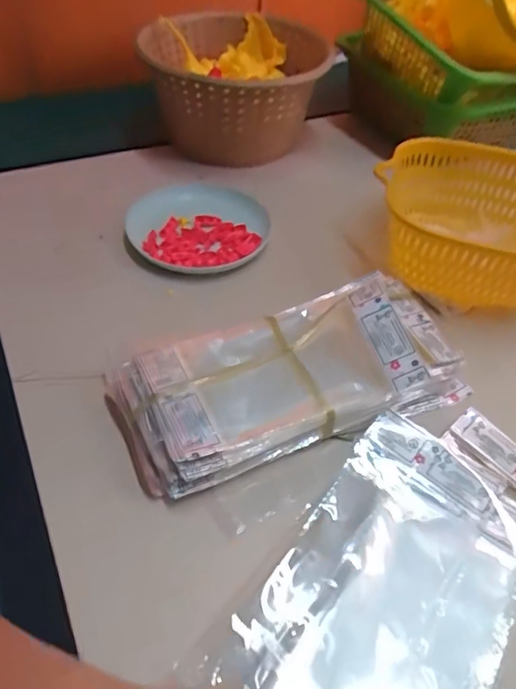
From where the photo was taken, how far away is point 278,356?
0.40 meters

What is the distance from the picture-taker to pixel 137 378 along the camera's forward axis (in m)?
0.38

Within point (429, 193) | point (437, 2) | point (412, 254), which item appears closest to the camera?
point (412, 254)

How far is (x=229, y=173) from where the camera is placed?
64.8 cm

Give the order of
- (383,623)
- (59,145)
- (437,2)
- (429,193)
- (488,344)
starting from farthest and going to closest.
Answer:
(59,145) > (437,2) > (429,193) > (488,344) > (383,623)

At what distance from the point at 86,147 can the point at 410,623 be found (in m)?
0.74

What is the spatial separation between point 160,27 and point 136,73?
100 millimetres

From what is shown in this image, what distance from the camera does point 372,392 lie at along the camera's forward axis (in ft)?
1.25

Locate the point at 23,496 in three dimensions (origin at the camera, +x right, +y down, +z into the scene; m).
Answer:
(-0.686, 0.445, 1.492)

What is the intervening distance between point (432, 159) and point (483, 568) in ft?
1.34

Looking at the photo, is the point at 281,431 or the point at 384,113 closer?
the point at 281,431

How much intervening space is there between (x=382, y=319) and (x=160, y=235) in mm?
251

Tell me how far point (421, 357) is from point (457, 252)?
10.5 cm

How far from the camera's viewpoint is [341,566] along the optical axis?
1.059 feet

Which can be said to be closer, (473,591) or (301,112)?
(473,591)

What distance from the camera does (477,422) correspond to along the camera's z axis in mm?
391

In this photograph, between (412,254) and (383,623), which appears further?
(412,254)

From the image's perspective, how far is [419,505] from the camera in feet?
1.16

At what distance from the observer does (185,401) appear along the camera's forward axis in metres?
0.37

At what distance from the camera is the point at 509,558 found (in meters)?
0.33

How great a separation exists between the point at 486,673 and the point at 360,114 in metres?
0.72

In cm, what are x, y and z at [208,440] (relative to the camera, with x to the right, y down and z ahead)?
(-3.3, 6.4, 34.3)

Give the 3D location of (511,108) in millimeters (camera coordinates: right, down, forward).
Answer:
(294, -273, 618)
